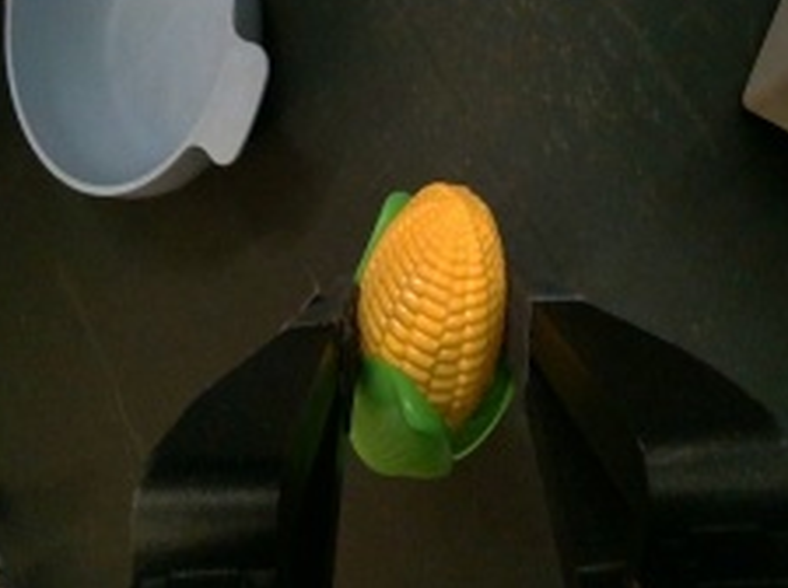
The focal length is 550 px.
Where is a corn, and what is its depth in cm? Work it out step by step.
Location: (432, 299)
Edges: (358, 306), (502, 306)
Size in the image = 502 - 358 = 144 px
True size ~ 3.3 cm
Distance from the camera = focal length * true size / size in the image = 550 * 3.3 / 144 = 12.6 cm
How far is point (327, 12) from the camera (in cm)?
28.7
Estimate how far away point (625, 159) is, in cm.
24.5
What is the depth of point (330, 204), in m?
0.28
